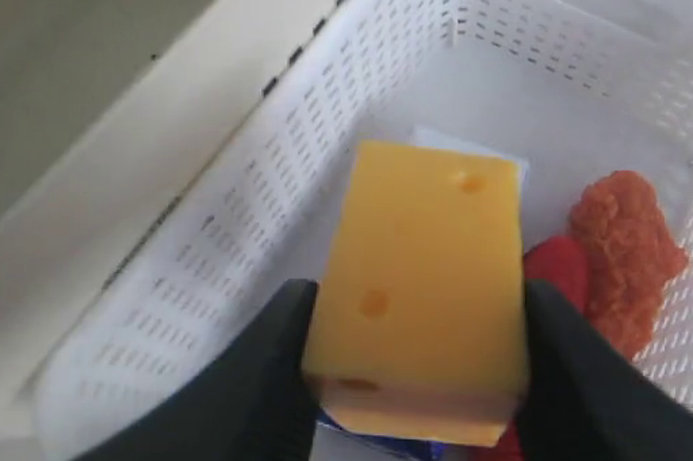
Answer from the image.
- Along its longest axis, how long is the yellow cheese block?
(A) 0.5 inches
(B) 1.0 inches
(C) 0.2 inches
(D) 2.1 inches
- D
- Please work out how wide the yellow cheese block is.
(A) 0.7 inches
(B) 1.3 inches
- B
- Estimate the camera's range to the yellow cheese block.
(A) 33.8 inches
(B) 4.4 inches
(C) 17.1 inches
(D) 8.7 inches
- B
